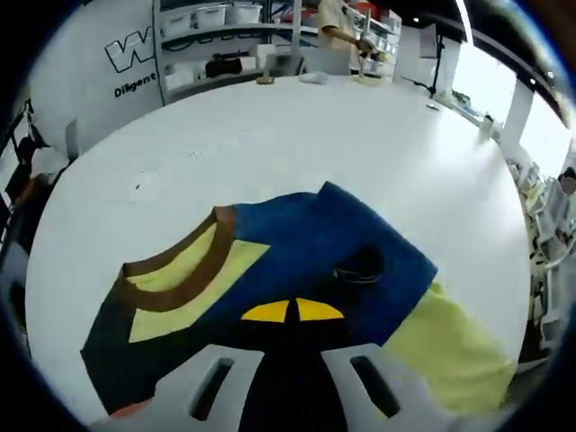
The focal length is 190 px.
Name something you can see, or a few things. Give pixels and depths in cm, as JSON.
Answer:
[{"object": "white table", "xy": [270, 135], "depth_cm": 30.9}, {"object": "blue garment", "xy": [297, 270], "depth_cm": 14.5}]

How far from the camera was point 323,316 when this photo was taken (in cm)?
8.3

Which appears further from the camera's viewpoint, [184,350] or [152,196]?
[152,196]

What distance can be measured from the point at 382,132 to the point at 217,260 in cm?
38.9

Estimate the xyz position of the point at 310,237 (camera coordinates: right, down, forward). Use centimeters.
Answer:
(1.6, 1.8, 16.5)

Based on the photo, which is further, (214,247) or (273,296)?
(214,247)

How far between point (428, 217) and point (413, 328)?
0.14 meters

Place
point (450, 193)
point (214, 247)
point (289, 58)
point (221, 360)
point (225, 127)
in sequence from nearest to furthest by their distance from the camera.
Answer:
point (221, 360) < point (214, 247) < point (450, 193) < point (225, 127) < point (289, 58)

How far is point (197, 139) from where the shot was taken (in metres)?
0.31

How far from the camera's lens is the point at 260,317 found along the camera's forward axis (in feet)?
0.27

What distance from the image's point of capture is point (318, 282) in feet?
0.45

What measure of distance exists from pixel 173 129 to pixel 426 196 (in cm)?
53.1

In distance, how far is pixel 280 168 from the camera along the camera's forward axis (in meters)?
0.24

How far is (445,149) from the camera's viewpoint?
1.127 feet

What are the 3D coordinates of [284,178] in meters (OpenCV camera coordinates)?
(-0.009, -0.045, 0.230)

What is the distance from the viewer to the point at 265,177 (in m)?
0.23

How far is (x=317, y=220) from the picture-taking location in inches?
6.93

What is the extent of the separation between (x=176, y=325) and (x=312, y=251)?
0.13 m
